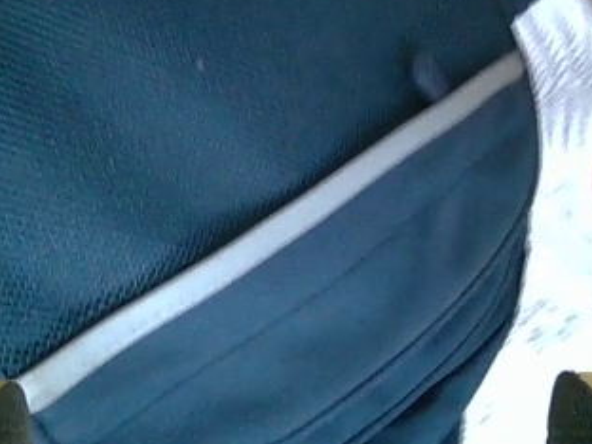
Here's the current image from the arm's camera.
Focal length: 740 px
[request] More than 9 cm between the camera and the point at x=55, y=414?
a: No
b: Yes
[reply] b
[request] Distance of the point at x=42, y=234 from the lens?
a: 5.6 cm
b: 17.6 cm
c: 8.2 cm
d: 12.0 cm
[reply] b
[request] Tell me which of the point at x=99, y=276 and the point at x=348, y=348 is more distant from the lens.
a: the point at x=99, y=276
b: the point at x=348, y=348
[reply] b
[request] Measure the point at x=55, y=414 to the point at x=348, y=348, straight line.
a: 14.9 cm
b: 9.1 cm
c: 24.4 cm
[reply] b
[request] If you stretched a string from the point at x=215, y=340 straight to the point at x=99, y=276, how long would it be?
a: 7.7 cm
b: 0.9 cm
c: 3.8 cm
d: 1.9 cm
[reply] c
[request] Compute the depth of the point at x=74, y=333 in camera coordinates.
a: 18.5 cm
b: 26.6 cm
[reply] a
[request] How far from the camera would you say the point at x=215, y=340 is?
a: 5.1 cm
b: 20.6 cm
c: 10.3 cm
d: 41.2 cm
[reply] b
